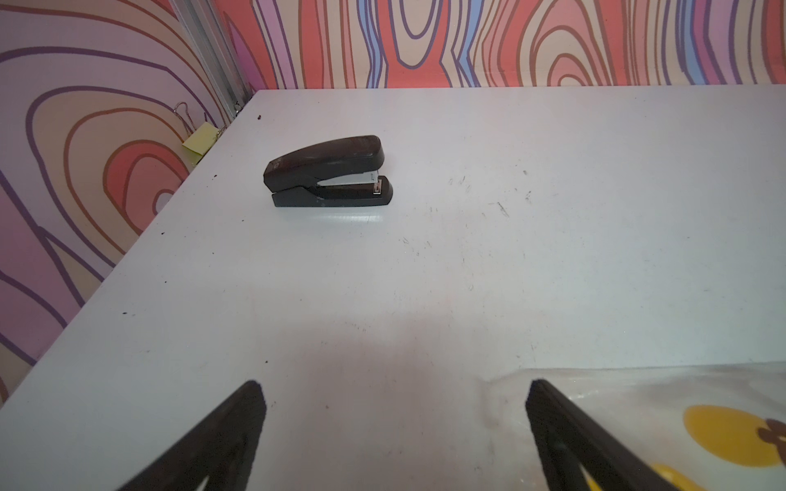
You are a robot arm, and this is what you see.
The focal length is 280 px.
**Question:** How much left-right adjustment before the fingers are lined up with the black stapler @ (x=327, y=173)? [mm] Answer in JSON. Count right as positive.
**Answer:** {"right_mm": -51}

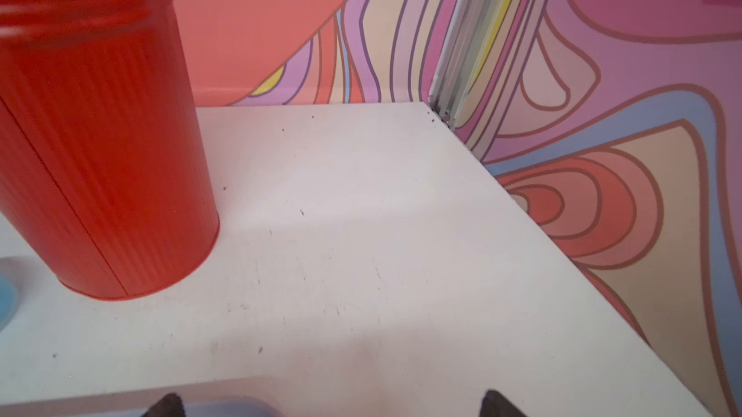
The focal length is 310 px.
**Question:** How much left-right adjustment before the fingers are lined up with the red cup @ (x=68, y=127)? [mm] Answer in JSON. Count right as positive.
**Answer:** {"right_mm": -110}

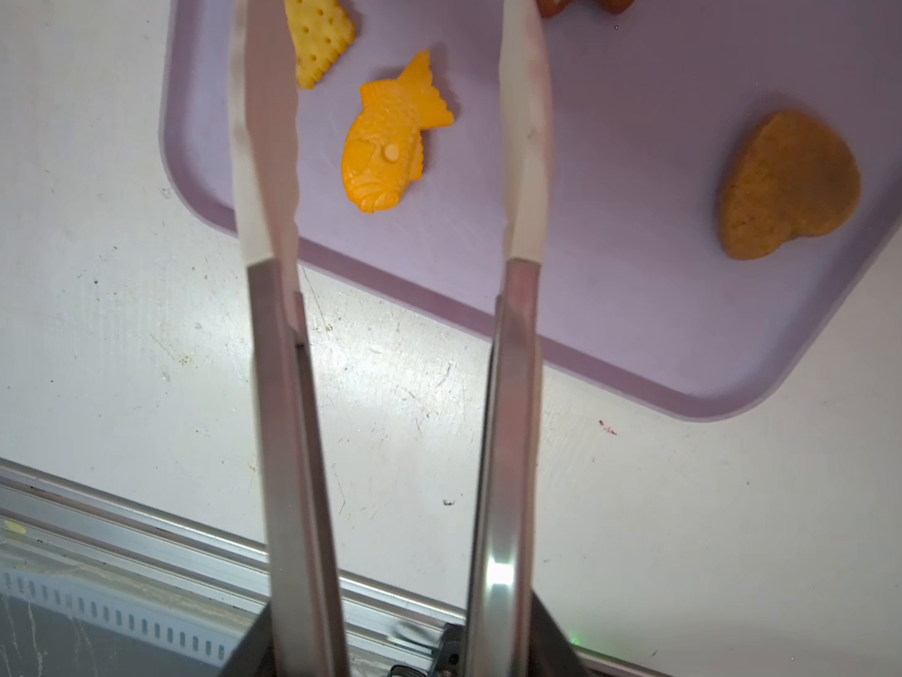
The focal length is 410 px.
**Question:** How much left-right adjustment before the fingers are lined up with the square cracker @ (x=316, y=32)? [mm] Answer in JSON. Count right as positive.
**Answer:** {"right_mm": -42}

